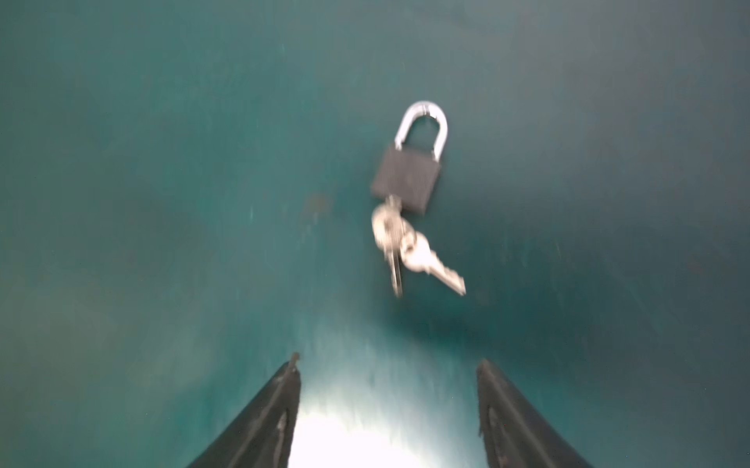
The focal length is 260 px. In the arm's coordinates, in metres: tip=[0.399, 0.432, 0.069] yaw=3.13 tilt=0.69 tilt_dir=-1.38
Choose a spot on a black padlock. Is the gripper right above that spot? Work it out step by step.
Black padlock: at (407, 180)
Where the gripper would land: (401, 345)
Gap right in the image ≈ 0.006 m
Gap up in the image ≈ 0.082 m
Image right, in the arm's axes = (cos(yaw), sin(yaw)) = (cos(3.13), sin(3.13)) = (-1.000, 0.012)
Image up, in the arm's axes = (-sin(yaw), cos(yaw)) = (-0.012, -1.000)
Move = gap right × image right + gap up × image up = 0.006 × (-1.000, 0.012) + 0.082 × (-0.012, -1.000) = (-0.007, -0.082) m
Goal = tip + move = (0.399, 0.432) + (-0.007, -0.082) = (0.392, 0.350) m
Length of the move = √((-0.007)² + (-0.082)²) = 0.082 m
Lined up (within 0.02 m)? 0.082 ≥ 0.02, so no
